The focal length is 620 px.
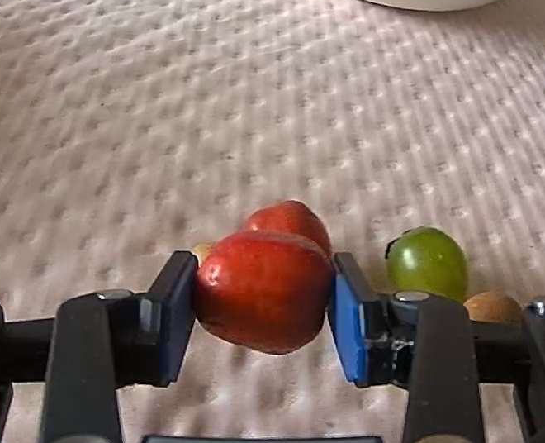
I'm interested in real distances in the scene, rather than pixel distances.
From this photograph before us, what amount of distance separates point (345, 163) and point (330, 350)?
0.103 meters

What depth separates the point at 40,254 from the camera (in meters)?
0.226

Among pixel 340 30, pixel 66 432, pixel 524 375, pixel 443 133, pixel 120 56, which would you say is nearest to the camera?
pixel 66 432

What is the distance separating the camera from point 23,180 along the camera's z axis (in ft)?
0.833

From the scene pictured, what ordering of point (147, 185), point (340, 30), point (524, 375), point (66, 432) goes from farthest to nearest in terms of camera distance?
point (340, 30) > point (147, 185) > point (524, 375) > point (66, 432)

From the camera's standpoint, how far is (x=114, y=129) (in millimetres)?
284

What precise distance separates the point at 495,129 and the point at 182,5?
0.215 m

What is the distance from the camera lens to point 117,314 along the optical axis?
0.357 ft

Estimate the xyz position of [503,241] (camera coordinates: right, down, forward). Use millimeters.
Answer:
(98, 11, 252)

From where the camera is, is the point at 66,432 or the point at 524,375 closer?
the point at 66,432

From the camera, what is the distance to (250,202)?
0.257 metres

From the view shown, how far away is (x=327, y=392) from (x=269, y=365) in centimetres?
2.1

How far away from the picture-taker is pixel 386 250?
9.03 inches

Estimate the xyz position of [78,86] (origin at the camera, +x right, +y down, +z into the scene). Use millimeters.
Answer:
(-102, -69, 306)

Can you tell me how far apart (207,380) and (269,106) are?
6.28 inches

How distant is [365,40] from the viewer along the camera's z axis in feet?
1.216

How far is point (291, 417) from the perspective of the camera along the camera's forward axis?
18.8cm

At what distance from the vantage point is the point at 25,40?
0.335 metres

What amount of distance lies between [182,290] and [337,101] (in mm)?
207

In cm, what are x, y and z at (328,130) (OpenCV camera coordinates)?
(2.7, -4.4, 29.9)

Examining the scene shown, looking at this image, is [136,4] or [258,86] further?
[136,4]

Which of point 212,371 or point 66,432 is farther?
point 212,371
